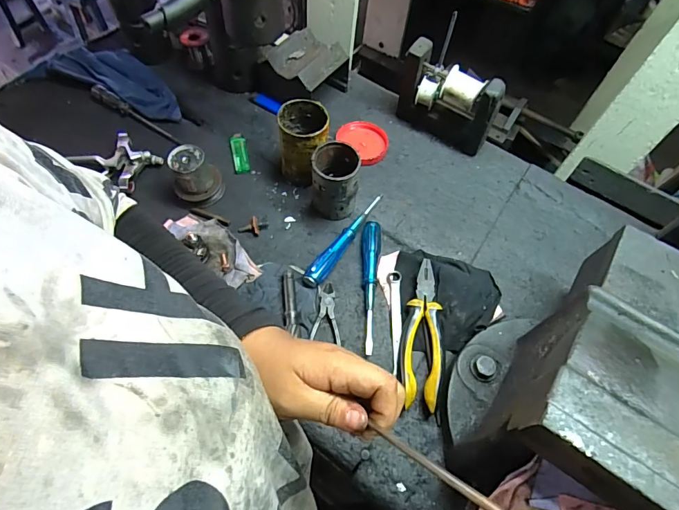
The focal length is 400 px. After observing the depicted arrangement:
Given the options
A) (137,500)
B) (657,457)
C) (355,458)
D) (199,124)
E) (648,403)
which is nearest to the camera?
(137,500)

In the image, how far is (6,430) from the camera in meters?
0.145

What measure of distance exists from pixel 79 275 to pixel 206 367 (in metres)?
0.076

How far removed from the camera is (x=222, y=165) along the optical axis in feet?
2.198

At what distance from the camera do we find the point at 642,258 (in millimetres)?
439

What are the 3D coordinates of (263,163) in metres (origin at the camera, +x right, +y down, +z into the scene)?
(-0.131, -0.161, 0.693)

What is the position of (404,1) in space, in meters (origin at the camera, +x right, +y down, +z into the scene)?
(0.176, -0.681, 1.048)

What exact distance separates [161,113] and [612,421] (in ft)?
2.533

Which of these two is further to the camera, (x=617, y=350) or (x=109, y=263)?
(x=617, y=350)

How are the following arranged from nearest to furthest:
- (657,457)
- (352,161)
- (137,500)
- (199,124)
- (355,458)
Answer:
1. (137,500)
2. (657,457)
3. (355,458)
4. (352,161)
5. (199,124)

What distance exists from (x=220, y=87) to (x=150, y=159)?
0.690ft

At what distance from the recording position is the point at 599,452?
22.7 cm

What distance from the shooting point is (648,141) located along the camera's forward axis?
694mm

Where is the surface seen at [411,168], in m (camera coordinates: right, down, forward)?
(0.124, -0.152, 0.688)

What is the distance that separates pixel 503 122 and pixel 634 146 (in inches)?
11.20

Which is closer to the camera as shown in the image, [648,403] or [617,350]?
[648,403]

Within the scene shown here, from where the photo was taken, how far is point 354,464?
18.22 inches

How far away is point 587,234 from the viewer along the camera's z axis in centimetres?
64.7

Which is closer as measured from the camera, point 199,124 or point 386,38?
point 199,124

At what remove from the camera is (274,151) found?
0.691 metres

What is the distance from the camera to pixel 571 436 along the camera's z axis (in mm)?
230

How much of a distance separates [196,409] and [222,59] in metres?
0.686

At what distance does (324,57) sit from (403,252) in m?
0.375
